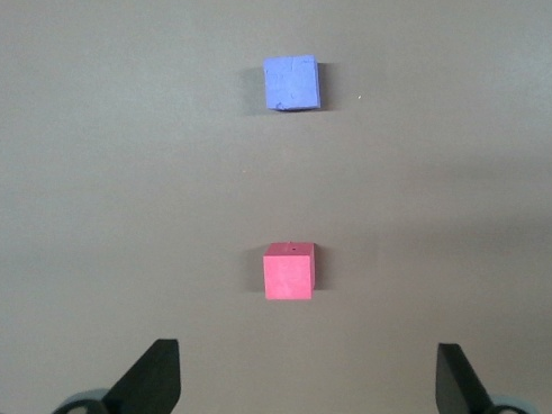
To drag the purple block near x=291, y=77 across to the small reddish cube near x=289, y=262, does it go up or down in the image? down
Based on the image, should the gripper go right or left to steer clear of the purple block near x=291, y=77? right
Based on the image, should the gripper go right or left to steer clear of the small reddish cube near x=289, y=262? right
